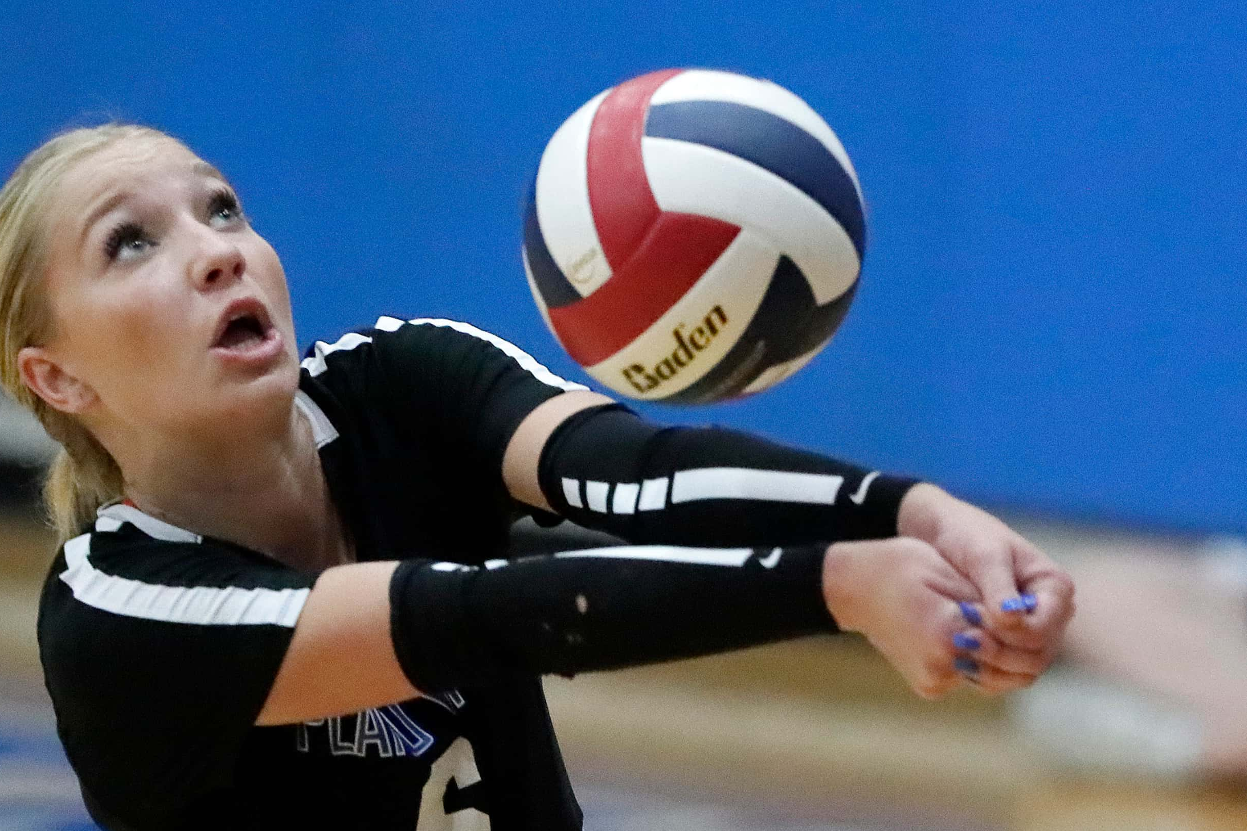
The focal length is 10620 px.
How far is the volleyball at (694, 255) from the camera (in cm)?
593.1
